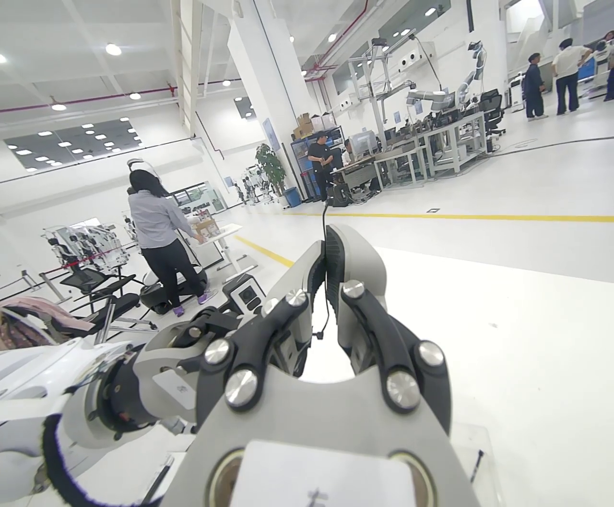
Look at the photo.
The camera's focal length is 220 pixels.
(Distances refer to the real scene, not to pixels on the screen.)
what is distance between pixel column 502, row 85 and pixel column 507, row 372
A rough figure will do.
About 6.6 metres
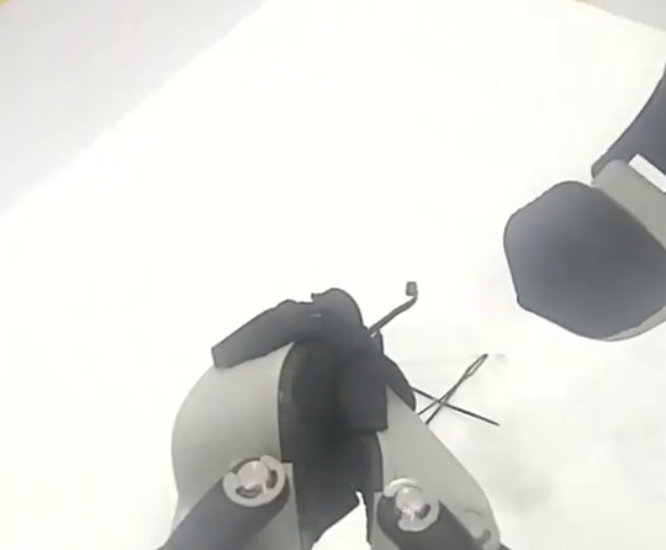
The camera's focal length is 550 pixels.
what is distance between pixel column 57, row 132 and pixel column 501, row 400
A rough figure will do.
About 1.6 metres
